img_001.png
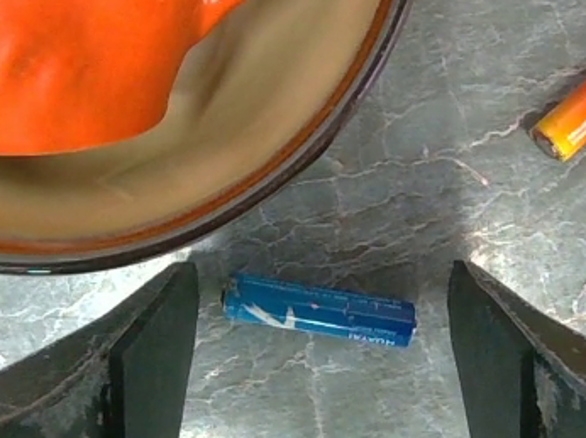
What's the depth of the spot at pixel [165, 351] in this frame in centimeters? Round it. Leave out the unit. 13
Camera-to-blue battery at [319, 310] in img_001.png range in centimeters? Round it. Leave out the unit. 15
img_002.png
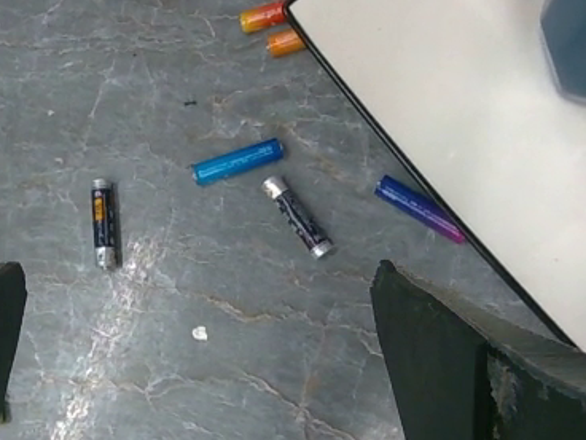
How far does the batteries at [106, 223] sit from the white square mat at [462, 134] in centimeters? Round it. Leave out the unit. 17
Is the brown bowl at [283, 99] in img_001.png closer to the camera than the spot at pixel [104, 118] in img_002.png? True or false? true
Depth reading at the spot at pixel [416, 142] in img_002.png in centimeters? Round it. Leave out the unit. 28
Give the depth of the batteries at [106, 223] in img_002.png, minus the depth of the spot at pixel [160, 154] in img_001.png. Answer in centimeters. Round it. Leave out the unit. 17
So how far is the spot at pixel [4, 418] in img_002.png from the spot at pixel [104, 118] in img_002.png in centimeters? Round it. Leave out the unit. 15
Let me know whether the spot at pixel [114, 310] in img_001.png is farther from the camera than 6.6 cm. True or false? true
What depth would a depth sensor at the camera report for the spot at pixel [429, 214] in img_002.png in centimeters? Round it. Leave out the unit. 28
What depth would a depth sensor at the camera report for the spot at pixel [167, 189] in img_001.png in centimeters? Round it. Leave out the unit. 10
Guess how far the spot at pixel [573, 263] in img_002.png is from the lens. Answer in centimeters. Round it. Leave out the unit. 27
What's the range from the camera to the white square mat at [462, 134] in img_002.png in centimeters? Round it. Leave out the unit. 28
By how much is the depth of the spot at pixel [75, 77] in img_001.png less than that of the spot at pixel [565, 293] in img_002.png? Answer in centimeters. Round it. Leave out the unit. 16
